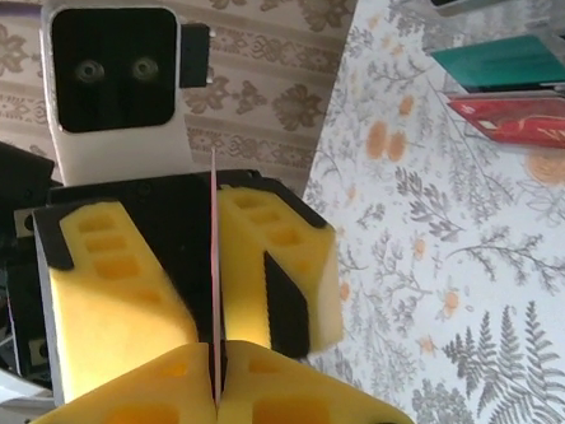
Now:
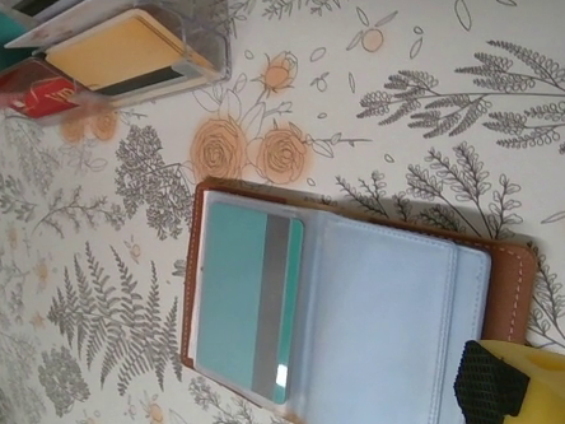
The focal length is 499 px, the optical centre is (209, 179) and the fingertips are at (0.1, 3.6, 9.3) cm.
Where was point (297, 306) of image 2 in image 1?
out of view
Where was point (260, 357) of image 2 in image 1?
out of view
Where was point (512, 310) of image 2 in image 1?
out of view
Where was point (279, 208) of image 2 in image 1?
out of view
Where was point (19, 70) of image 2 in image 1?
[527, 101]
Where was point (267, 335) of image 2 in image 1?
out of view
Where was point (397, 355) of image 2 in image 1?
out of view
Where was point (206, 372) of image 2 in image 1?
out of view
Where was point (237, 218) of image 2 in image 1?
out of view
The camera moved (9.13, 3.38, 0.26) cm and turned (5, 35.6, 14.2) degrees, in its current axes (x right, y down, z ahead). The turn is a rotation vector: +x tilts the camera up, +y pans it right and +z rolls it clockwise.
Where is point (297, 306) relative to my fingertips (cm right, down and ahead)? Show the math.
Match in image 1: out of view, so can't triangulate
Depth by eye ≈ 21.8 cm
Right of the camera = (x - centre x) × depth / focal length = (297 - 209) × 21.8 / 499 = 3.8 cm
Down from the camera = (y - centre y) × depth / focal length = (306 - 179) × 21.8 / 499 = 5.5 cm
Offset = (right, down, depth) - fingertips = (3.8, 5.5, 21.8) - (0.1, 3.6, 9.3) = (3.7, 1.9, 12.5) cm
Between the fingers? no
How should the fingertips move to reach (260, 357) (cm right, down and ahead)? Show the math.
Match in image 1: out of view, so can't triangulate
Depth by eye ≈ 23.3 cm
Right of the camera = (x - centre x) × depth / focal length = (260 - 209) × 23.3 / 499 = 2.4 cm
Down from the camera = (y - centre y) × depth / focal length = (357 - 179) × 23.3 / 499 = 8.3 cm
Offset = (right, down, depth) - fingertips = (2.4, 8.3, 23.3) - (0.1, 3.6, 9.3) = (2.3, 4.7, 14.0) cm
Between the fingers? no
